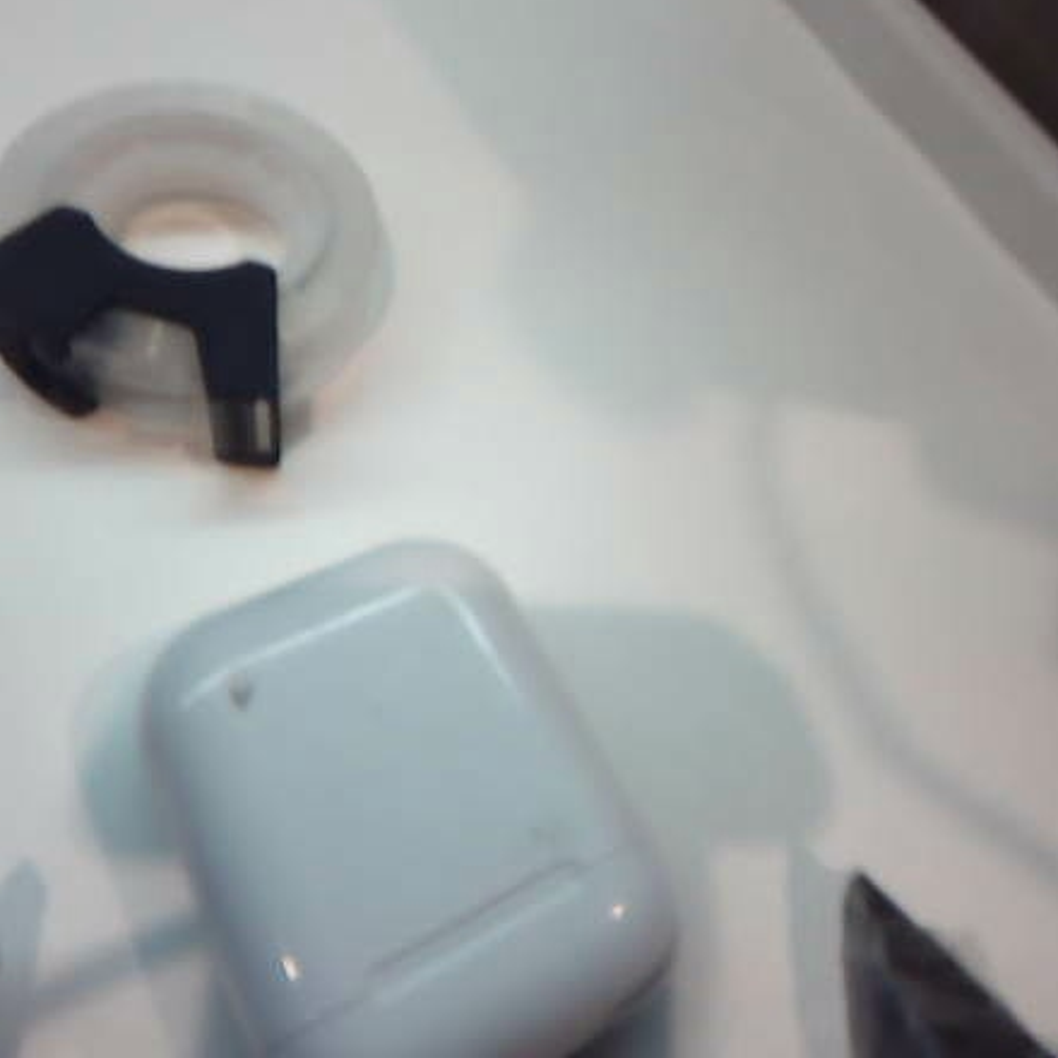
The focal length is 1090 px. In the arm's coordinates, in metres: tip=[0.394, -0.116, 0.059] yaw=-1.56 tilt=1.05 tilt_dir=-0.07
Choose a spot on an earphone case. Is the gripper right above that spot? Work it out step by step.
Earphone case: pixel (402, 818)
Spot straight below the gripper: (406, 931)
Offset right in the picture: about -0.001 m
Offset up in the picture: about 0.010 m
Picture right, in the arm's axes = (cos(yaw), sin(yaw)) = (cos(-1.56), sin(-1.56)) = (0.011, -1.000)
Picture up, in the arm's axes = (-sin(yaw), cos(yaw)) = (1.000, 0.011)
Move = offset right * picture right + offset up * picture up = -0.001 * (0.011, -1.000) + 0.010 * (1.000, 0.011) = (0.010, 0.001) m
Target = tip + move = (0.394, -0.116) + (0.010, 0.001) = (0.404, -0.115) m
Length of the move = sqrt(0.010^2 + 0.001^2) = 0.010 m
Lined up (within 0.02 m)? 0.010 < 0.02, so yes
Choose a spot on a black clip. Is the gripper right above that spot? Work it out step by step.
Black clip: pixel (181, 299)
Spot straight below the gripper: (406, 931)
Offset right in the picture: about -0.032 m
Offset up in the picture: about 0.069 m
Picture right, in the arm's axes = (cos(yaw), sin(yaw)) = (cos(-1.56), sin(-1.56)) = (0.011, -1.000)
Picture up, in the arm's axes = (-sin(yaw), cos(yaw)) = (1.000, 0.011)
Move = offset right * picture right + offset up * picture up = -0.032 * (0.011, -1.000) + 0.069 * (1.000, 0.011) = (0.069, 0.033) m
Target = tip + move = (0.394, -0.116) + (0.069, 0.033) = (0.463, -0.083) m
Length of the move = sqrt(0.069^2 + 0.033^2) = 0.076 m
Lined up (within 0.02 m)? 0.076 >= 0.02, so no
